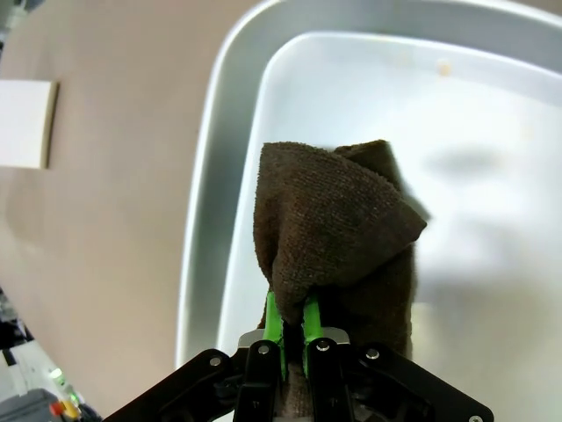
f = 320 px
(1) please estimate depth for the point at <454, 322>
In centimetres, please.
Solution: 13.7 centimetres
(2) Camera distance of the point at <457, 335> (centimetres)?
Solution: 13.7 centimetres
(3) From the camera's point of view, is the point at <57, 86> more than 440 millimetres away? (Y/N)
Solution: N
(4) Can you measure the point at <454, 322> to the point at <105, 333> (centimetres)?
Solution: 31.5 centimetres
